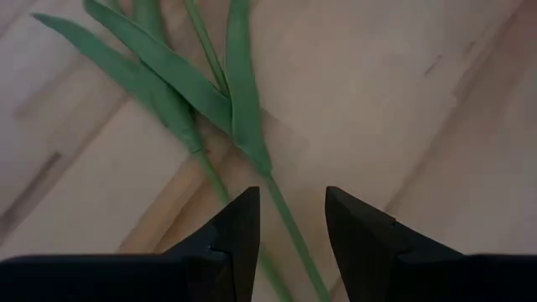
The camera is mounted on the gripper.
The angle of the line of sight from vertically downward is 6 degrees.
